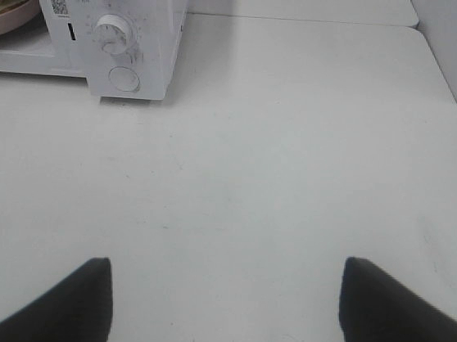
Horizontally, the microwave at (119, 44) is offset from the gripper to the left.
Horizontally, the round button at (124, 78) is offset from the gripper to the left.
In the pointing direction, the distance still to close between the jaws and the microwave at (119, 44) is 36.4 centimeters.
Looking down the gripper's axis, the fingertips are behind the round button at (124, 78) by 40.7 centimeters.
